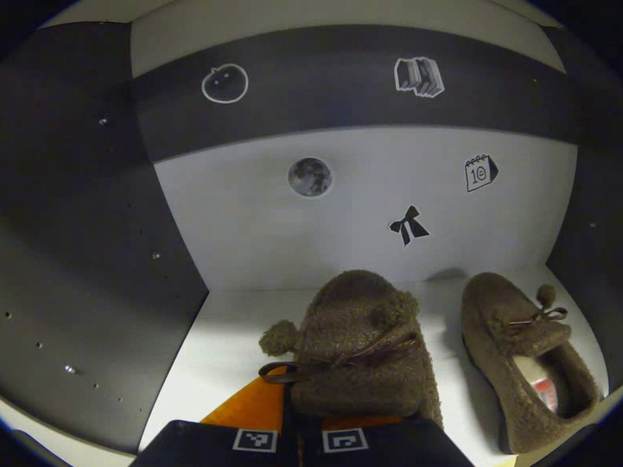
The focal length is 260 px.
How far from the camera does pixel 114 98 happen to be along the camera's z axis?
0.486 feet

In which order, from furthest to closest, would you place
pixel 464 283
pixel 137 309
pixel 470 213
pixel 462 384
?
pixel 464 283 → pixel 470 213 → pixel 137 309 → pixel 462 384

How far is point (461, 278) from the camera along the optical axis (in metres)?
0.275

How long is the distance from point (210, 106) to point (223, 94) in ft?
0.055

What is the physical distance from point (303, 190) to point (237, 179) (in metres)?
0.063

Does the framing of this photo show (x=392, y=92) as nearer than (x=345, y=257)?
Yes

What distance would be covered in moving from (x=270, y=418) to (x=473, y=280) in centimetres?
23.1

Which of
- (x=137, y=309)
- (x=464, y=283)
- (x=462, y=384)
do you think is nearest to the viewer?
(x=462, y=384)

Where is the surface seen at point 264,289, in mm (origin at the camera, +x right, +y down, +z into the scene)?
(-58, 78, 302)

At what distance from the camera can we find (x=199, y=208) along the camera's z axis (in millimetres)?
243

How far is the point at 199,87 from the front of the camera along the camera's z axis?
0.173 meters

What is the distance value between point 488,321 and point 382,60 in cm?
25.1

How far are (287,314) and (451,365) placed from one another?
182 millimetres

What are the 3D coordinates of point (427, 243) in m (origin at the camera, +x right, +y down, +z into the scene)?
(0.125, 0.011, 0.251)

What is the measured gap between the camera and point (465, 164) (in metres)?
0.202

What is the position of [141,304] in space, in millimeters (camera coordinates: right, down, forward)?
(-158, 73, 188)

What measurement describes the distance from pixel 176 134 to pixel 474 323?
0.330m

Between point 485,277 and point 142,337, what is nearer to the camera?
point 142,337

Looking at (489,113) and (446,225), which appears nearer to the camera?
(489,113)

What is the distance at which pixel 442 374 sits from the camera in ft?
0.553

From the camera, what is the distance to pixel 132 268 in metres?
0.186

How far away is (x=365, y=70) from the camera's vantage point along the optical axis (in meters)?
0.164

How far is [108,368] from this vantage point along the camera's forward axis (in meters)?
0.124
